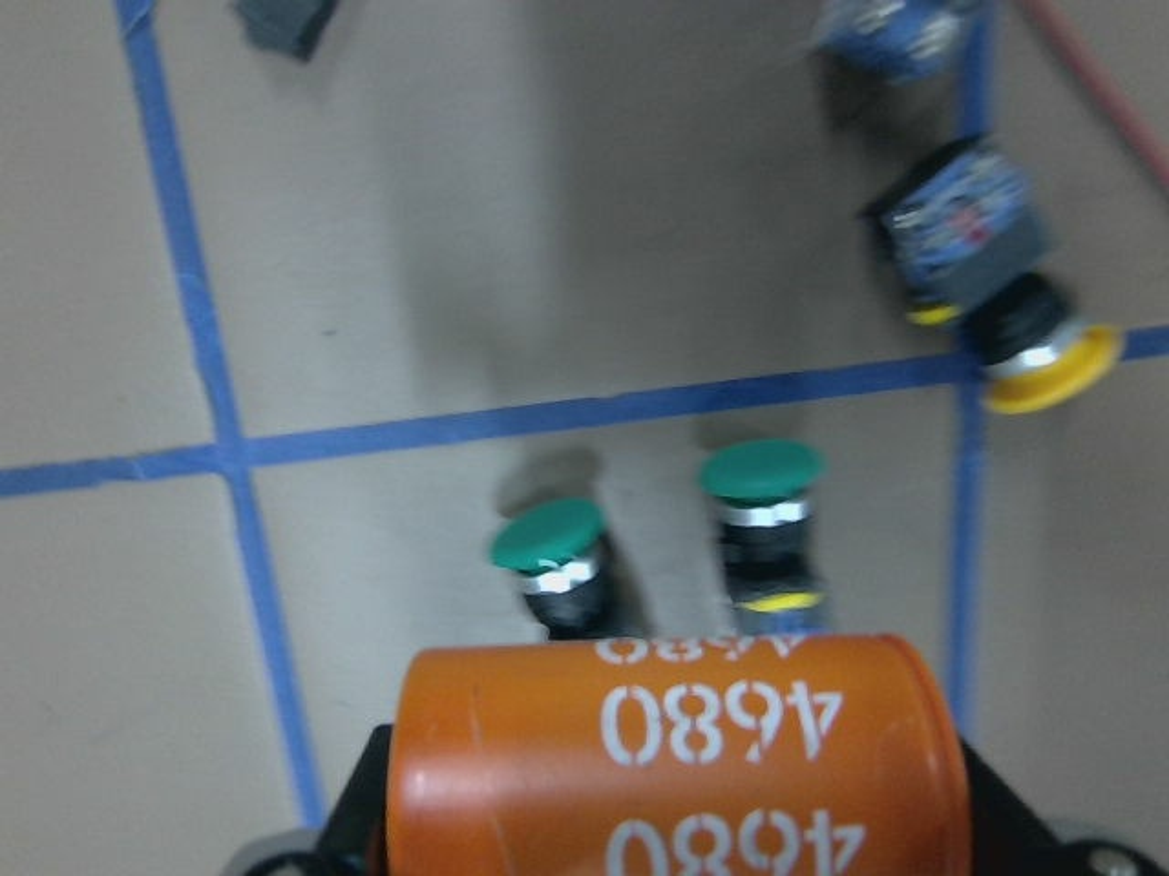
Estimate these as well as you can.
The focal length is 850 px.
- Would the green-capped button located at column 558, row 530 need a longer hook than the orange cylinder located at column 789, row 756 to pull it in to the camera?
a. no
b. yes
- b
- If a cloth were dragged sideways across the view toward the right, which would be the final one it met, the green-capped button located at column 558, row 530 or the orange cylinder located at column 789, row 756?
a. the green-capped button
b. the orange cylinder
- b
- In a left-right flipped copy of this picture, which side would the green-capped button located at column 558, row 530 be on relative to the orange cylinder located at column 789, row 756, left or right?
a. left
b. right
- b
